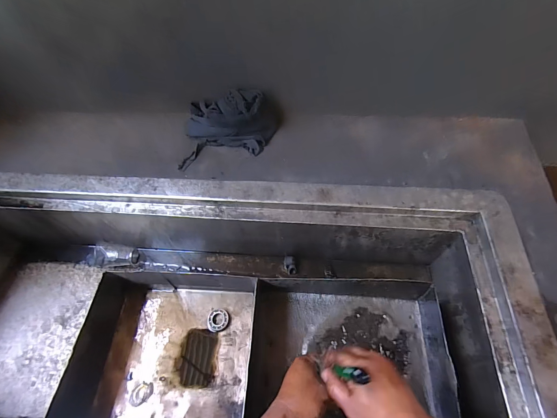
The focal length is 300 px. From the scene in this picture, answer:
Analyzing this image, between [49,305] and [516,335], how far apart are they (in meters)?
0.947

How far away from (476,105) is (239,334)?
0.709 metres

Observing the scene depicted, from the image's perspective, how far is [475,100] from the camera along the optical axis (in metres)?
0.637

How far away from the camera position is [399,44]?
0.630 metres

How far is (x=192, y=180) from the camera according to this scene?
0.627 metres

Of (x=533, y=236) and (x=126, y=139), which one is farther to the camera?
(x=126, y=139)

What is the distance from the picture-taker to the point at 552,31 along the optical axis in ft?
1.678

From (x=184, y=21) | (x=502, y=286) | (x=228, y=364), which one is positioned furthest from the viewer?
(x=228, y=364)

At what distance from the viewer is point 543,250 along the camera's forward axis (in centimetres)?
50.6

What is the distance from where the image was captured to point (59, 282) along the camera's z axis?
74.3 centimetres

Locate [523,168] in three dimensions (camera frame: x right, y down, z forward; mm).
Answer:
(477, -78, 585)

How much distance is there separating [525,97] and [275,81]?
516 millimetres

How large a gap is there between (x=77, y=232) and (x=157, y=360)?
36.6cm

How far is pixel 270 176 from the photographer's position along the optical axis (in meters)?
0.619

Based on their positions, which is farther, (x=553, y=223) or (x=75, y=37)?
(x=75, y=37)

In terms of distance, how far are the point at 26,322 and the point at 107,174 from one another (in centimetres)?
40.6

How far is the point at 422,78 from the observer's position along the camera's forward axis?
2.107ft

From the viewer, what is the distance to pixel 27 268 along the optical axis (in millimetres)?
765

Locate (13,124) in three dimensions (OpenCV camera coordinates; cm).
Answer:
(-63.8, -20.4, 72.3)

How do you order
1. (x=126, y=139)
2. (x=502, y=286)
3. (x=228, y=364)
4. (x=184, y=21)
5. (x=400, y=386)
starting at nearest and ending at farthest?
(x=400, y=386) < (x=502, y=286) < (x=184, y=21) < (x=228, y=364) < (x=126, y=139)

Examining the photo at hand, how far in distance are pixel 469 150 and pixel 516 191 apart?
0.389 ft

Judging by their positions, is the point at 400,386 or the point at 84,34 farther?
the point at 84,34

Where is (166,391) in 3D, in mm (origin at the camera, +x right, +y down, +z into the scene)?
(-227, 371, 610)
